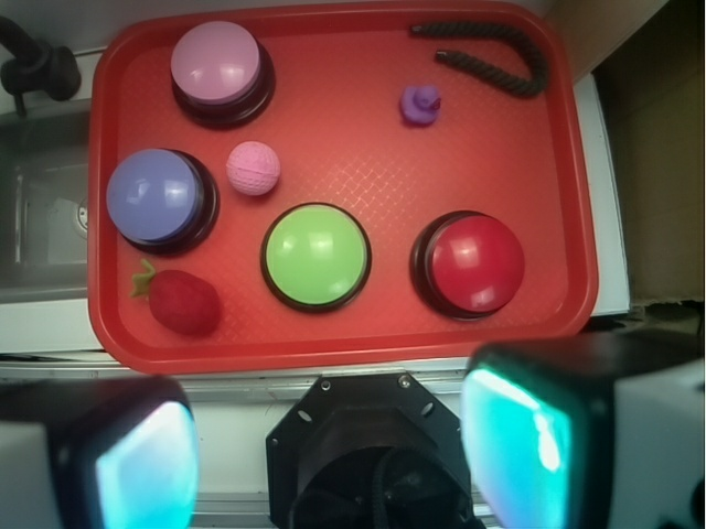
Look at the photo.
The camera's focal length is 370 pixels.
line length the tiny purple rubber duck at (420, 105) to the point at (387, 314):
172 mm
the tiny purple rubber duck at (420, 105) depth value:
290 mm
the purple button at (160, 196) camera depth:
279 mm
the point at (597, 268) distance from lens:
290 mm
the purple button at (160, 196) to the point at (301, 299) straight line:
136 mm
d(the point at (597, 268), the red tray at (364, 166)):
211 mm
